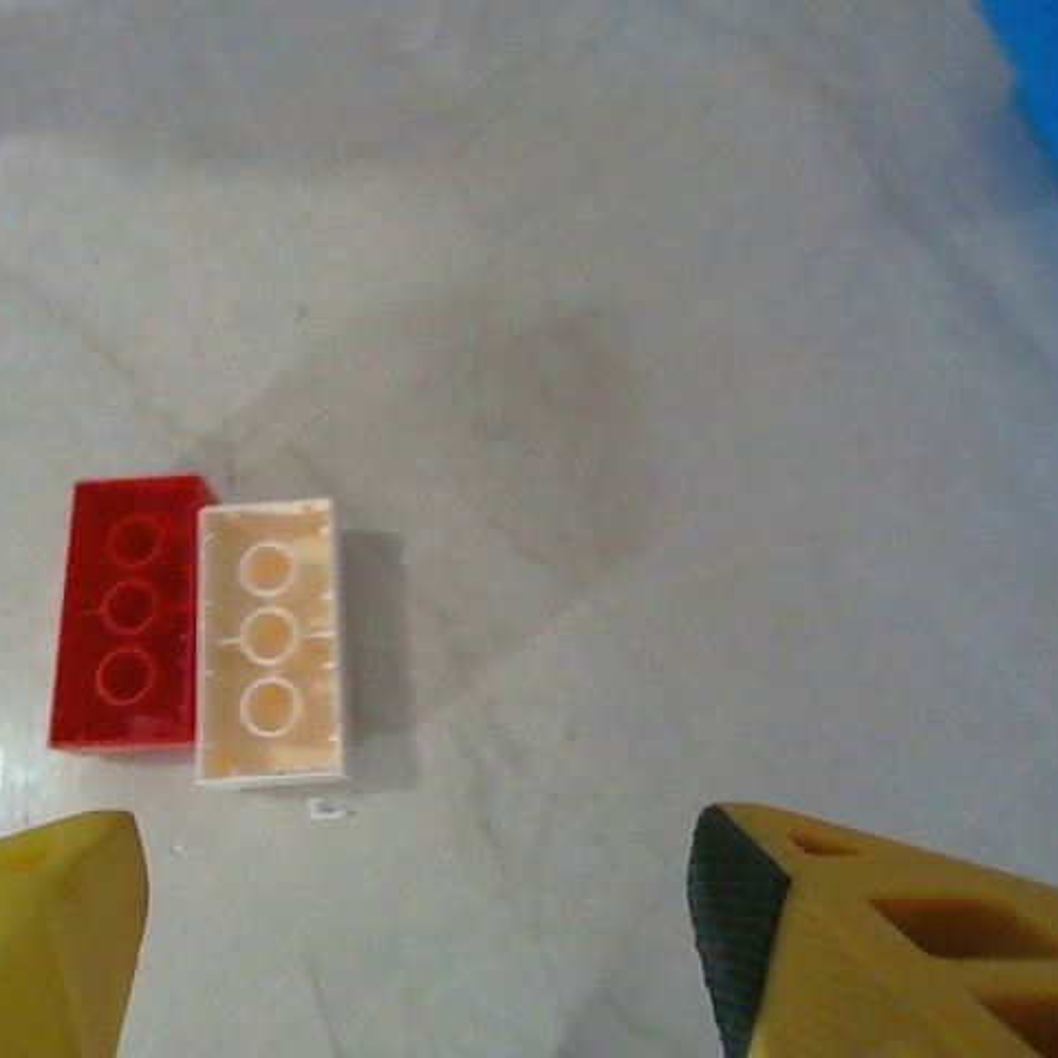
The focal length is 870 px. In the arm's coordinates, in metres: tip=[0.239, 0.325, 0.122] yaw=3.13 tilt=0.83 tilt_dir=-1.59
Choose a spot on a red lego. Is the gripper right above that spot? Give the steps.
Red lego: pixel (124, 677)
Going straight down, the gripper lands at: (417, 865)
Error right in the image: about -0.065 m
Error up in the image: about 0.039 m
Image right, in the arm's axes = (cos(yaw), sin(yaw)) = (cos(3.13), sin(3.13)) = (-1.000, 0.012)
Image up, in the arm's axes = (-sin(yaw), cos(yaw)) = (-0.012, -1.000)
Move = error right * image right + error up * image up = -0.065 * (-1.000, 0.012) + 0.039 * (-0.012, -1.000) = (0.065, -0.040) m
New position = tip + move = (0.239, 0.325) + (0.065, -0.040) = (0.304, 0.285) m
Length of the move = sqrt(0.065^2 + (-0.040)^2) = 0.076 m
Lined up (within 0.02 m)? 0.076 >= 0.02, so no
